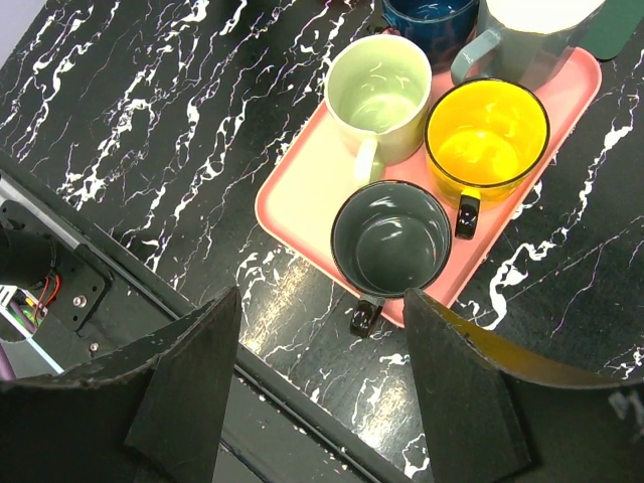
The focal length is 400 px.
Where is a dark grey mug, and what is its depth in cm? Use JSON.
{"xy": [392, 242], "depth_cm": 36.4}
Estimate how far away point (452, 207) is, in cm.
36.5
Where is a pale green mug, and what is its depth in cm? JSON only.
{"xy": [377, 96], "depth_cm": 39.4}
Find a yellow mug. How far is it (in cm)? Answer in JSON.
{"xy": [486, 136], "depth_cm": 35.7}
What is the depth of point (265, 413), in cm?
38.1
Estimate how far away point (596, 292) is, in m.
0.334
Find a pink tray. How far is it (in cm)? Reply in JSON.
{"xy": [302, 191], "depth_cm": 40.9}
